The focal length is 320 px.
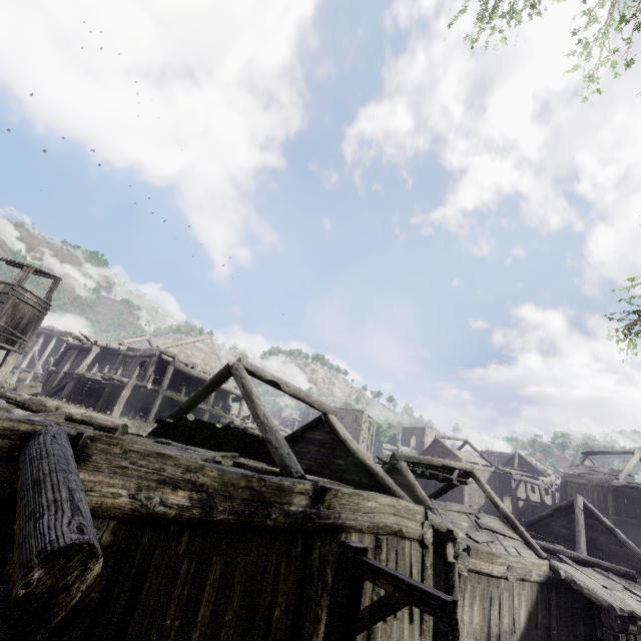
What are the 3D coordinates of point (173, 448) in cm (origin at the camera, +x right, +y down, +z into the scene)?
(-323, 281, 705)

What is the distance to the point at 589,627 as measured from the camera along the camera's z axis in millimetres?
13742

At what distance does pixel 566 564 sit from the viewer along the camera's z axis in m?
14.3

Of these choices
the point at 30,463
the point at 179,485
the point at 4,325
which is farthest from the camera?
the point at 4,325

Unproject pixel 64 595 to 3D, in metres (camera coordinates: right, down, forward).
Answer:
(-1.51, 1.63, 1.90)

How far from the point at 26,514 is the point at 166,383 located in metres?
22.7

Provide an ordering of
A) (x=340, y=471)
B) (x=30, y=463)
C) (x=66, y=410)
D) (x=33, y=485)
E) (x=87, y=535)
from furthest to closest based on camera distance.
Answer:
1. (x=340, y=471)
2. (x=66, y=410)
3. (x=30, y=463)
4. (x=33, y=485)
5. (x=87, y=535)

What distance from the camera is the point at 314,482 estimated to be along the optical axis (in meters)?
6.86

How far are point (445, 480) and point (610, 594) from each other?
23.5ft

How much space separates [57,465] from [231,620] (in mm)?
3959

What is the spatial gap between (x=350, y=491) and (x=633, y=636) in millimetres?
18767

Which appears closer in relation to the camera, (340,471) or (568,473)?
(340,471)

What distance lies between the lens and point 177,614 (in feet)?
14.2

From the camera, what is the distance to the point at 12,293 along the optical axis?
72.1 feet

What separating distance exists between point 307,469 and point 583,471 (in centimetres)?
3496

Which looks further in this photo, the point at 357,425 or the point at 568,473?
the point at 357,425

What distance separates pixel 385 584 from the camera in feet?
12.0

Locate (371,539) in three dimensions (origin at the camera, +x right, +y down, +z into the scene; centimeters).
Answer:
(118, 509, 746)

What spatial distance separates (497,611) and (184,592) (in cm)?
1403

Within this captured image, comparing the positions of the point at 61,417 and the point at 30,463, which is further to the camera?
the point at 61,417

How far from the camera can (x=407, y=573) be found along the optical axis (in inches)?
324

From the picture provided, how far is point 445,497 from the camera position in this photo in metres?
39.4

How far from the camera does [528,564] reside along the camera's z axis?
44.5ft
